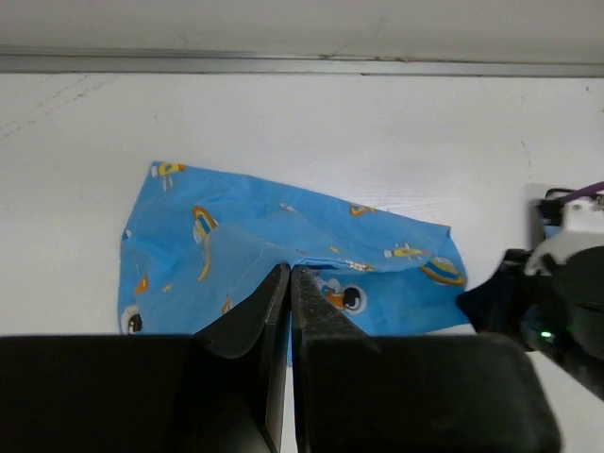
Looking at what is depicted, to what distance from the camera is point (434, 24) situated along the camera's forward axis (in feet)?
1.685

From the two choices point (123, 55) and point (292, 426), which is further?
point (123, 55)

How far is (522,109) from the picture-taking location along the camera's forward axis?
1.912 ft

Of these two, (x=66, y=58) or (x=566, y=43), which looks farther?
(x=566, y=43)

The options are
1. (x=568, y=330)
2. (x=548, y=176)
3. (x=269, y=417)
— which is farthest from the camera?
(x=548, y=176)

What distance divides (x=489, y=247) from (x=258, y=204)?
32.8cm

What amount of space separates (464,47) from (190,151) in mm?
445

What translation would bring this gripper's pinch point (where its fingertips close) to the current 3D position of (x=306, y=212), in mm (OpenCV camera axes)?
(8, -41, 327)

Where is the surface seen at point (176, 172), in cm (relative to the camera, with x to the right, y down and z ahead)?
(-16.2, -7.5, 46.3)

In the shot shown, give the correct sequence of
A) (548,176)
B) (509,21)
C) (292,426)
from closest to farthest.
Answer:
(292,426), (509,21), (548,176)

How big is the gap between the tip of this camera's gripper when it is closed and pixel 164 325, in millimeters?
278

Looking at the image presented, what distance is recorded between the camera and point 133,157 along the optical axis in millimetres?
462

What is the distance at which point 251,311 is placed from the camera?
0.310 ft

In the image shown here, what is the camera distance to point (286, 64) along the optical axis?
528 mm

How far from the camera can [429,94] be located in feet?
1.832

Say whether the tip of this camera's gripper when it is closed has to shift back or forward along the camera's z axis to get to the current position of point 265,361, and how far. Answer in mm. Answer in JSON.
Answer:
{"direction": "back", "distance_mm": 75}

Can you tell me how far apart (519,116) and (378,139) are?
0.245 metres

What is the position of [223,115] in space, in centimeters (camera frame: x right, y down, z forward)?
(-10.9, -15.6, 49.5)

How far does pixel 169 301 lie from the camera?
39.1 centimetres

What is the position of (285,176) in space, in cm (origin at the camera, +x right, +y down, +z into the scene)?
(-2.5, -7.4, 49.0)

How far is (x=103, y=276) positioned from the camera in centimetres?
42.6

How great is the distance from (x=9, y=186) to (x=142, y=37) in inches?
9.70

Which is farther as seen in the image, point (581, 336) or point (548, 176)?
point (548, 176)

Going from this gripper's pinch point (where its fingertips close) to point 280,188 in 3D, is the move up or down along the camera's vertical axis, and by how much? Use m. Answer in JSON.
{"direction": "up", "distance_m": 0.073}

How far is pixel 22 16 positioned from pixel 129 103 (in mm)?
141

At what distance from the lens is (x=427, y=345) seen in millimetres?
33

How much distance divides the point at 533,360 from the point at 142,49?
0.678 meters
